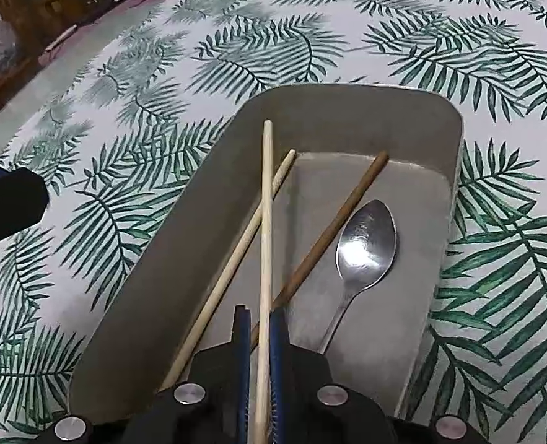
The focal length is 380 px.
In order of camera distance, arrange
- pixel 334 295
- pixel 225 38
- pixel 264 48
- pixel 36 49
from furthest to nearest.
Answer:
pixel 36 49 → pixel 225 38 → pixel 264 48 → pixel 334 295

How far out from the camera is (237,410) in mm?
76

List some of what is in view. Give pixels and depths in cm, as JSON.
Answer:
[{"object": "grey tray", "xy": [354, 98], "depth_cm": 20.5}, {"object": "pale chopstick", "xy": [235, 254], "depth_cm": 21.2}, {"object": "metal spoon", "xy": [365, 241], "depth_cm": 17.5}]

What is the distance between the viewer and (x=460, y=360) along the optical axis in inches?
5.78

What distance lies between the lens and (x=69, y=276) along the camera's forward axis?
25.3cm

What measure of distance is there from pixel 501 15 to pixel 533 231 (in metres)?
0.281

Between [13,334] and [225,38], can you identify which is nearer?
[13,334]

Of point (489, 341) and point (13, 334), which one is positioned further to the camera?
point (13, 334)

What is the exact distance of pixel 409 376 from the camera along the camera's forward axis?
14.6 cm

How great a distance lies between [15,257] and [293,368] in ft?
1.036

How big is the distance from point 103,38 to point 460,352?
2.607ft

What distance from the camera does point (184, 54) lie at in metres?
0.434

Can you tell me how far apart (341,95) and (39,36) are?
180.8 centimetres

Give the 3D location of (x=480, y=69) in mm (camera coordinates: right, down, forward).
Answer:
(167, -123, 257)

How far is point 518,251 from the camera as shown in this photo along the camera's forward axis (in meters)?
0.168

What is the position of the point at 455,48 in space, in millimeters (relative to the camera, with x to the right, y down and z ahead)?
(164, -155, 290)

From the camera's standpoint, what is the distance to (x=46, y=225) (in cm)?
30.5

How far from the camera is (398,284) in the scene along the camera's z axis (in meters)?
0.177
